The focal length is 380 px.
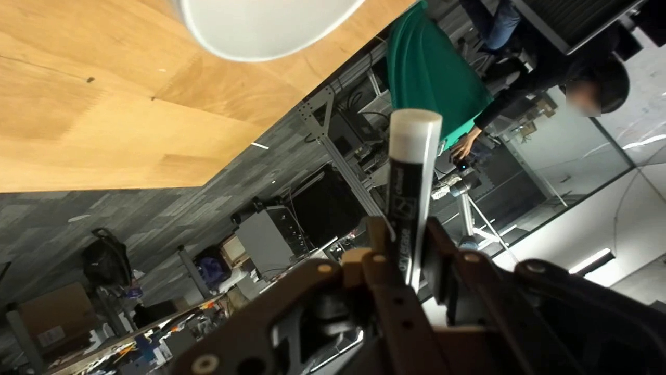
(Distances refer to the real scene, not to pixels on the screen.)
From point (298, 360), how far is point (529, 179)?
5.635m

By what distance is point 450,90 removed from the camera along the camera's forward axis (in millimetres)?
2151

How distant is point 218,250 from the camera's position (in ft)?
14.049

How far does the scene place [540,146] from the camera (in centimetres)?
502.1

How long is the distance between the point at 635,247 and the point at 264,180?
4.072 meters

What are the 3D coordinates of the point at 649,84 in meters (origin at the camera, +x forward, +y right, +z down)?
(3.566, 2.934, -0.988)

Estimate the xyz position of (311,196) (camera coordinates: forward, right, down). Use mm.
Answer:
(4010, -244, 64)

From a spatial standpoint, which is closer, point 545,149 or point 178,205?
point 178,205

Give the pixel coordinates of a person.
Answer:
(567, 78)

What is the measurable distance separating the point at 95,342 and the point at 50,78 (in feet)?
10.974

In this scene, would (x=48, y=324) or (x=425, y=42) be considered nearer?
(x=425, y=42)

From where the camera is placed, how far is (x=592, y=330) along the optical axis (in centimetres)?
10.4

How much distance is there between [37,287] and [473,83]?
303.5 centimetres

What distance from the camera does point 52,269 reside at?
95.65 inches

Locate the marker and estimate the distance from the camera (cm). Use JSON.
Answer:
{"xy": [407, 182], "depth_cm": 14.4}

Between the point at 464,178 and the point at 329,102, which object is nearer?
the point at 464,178

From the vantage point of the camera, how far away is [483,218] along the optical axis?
4950mm

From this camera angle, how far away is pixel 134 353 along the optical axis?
2.954 metres

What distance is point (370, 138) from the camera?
2.683m
